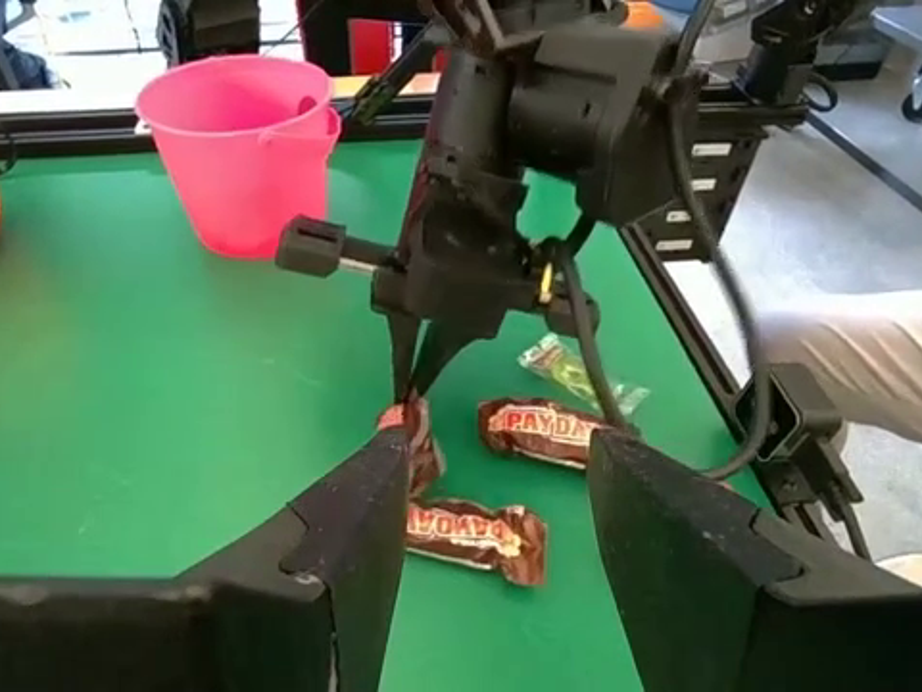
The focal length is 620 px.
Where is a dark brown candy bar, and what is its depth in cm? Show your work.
Location: (534, 429)
Endpoints: (533, 457), (545, 401)
Span in the image = √((545 − 533)² + (457 − 401)²) = 57 px
True span ≈ 3.4 cm
Depth = focal length × true span ÷ span in the image = 620 × 3.4 ÷ 57 = 37.0 cm
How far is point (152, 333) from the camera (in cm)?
44.5
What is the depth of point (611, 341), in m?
0.445
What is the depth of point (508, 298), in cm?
29.8
